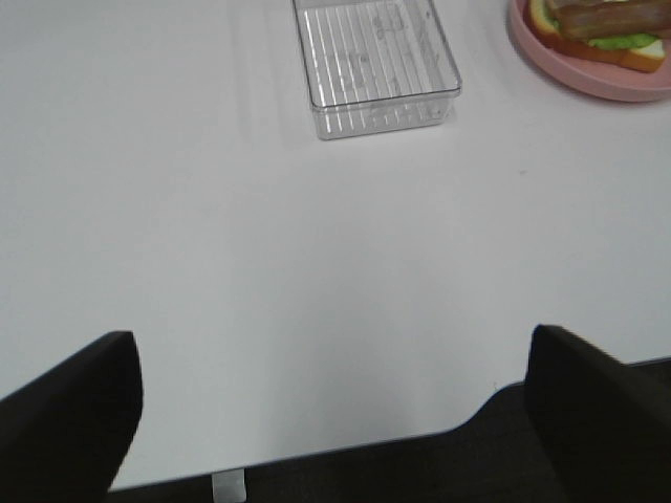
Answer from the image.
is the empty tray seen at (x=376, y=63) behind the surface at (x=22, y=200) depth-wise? Yes.
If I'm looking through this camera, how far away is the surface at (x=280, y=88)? ~50.8 centimetres.
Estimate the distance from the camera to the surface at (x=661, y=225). ~44.1 centimetres.
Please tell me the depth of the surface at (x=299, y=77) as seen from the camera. ~51.5 centimetres.
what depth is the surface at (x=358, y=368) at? ~38.2 centimetres.
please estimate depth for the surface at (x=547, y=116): ~49.5 centimetres.
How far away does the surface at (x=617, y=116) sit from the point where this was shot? ~49.5 centimetres.
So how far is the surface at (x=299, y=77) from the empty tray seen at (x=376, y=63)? ~8.0 centimetres.
